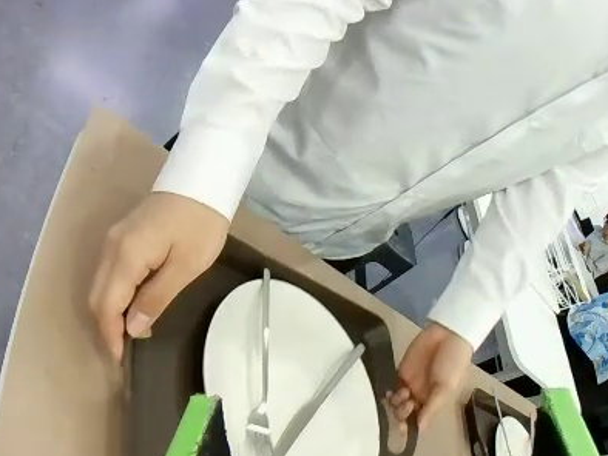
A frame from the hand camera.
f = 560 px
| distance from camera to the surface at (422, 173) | 61 cm |
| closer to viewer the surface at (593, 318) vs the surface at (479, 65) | the surface at (479, 65) |
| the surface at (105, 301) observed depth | 40 cm |
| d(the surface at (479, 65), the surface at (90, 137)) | 38 cm |
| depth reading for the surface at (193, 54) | 237 cm |
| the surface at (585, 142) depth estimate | 53 cm |
